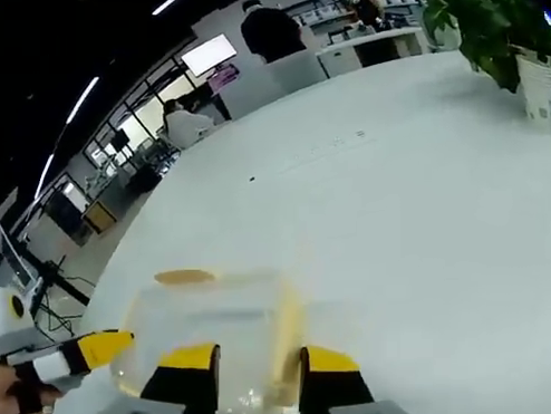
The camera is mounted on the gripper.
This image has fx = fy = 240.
### Is the surface at x=407, y=295 further away from the camera than the surface at x=177, y=87? (Y/N)
N

### Check which of the surface at x=361, y=316 and the surface at x=268, y=199 is farther from the camera. Answer in a sentence.
The surface at x=268, y=199 is the more distant one.

### Now find how far the surface at x=177, y=87 is from the surface at x=268, y=199. I need it in centimeters. A rough figure will do. Tell me briefly.
Estimated: 489 centimetres.

### I want to know how far the surface at x=424, y=217 is from the camera. I need it in centimeters. A rough figure will do. Tell me briefly.
20 centimetres or so.

### Quick check: how far is the surface at x=353, y=412 from the surface at x=424, y=217 (centimeters)? A rough figure will do. Tell me briefly.
About 20 centimetres.

